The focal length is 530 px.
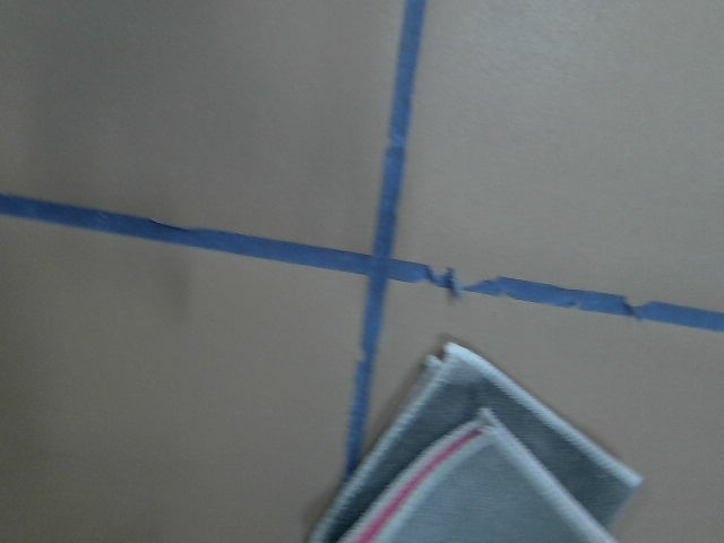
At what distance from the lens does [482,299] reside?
26.6cm

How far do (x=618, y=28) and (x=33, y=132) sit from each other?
0.952 feet

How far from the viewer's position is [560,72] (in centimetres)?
26.2

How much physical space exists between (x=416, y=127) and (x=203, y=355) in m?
0.154

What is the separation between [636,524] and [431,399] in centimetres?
12.9

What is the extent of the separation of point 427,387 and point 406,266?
0.062 meters

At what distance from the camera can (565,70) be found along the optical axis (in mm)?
262

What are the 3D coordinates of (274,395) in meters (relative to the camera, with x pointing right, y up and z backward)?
(-0.044, -0.060, -0.262)

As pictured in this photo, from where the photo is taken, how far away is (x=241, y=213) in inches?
10.12

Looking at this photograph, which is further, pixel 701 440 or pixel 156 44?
pixel 701 440

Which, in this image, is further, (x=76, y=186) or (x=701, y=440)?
(x=701, y=440)

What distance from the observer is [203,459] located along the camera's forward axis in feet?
0.858

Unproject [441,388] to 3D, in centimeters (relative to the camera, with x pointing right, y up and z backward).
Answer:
(4.0, -5.8, -26.6)

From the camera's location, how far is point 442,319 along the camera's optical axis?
265 millimetres

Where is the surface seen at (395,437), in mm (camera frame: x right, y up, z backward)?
(17, -82, -266)

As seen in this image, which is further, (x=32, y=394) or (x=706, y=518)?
(x=706, y=518)

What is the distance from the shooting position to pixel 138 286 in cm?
25.6

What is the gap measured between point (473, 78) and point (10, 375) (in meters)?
0.269

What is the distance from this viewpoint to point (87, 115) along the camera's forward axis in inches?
9.87

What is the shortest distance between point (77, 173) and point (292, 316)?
0.123 meters

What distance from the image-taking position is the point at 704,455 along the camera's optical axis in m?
0.275
